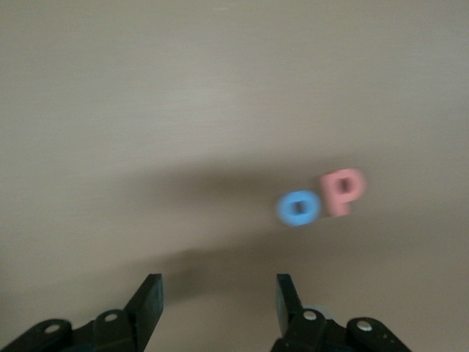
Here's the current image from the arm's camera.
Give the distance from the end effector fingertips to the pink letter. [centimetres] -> 11.6 cm
